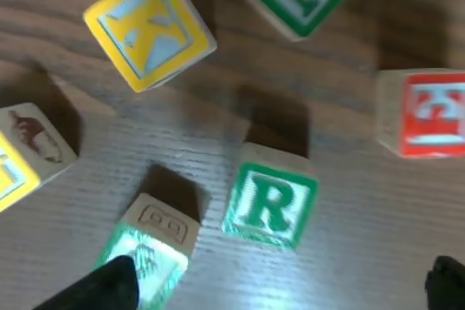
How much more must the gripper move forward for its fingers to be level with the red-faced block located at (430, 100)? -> Around 5.7 cm to go.
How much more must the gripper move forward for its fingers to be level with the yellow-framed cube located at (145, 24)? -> Around 5.6 cm to go.
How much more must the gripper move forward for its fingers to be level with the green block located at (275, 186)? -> Around 4.6 cm to go.
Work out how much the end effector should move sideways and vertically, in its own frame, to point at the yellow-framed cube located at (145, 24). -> It's 4.3 cm to the left and 5.3 cm up in the gripper's frame.
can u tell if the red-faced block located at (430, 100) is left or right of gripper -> It's right for the red-faced block located at (430, 100).
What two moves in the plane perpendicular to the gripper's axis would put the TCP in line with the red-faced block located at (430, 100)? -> The in-plane displacement from the gripper axis to the red-faced block located at (430, 100) amounts to 5.4 cm to the right and 2.7 cm up.
